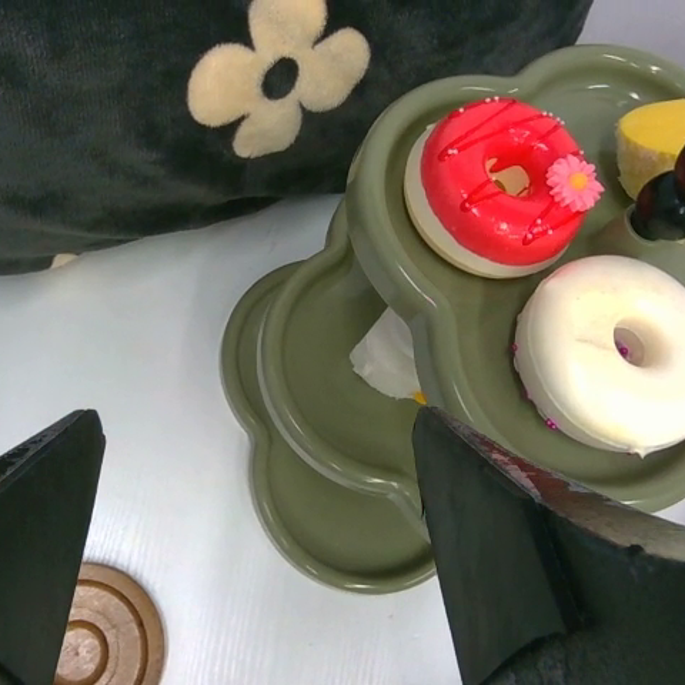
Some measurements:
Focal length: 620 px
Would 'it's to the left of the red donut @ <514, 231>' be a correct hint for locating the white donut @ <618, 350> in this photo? no
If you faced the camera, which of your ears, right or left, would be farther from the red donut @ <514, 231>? right
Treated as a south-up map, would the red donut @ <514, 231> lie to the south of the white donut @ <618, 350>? yes
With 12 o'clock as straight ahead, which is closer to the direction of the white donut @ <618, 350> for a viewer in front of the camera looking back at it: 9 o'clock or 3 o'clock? 9 o'clock
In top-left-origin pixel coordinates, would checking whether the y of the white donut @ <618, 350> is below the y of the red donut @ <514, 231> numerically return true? no
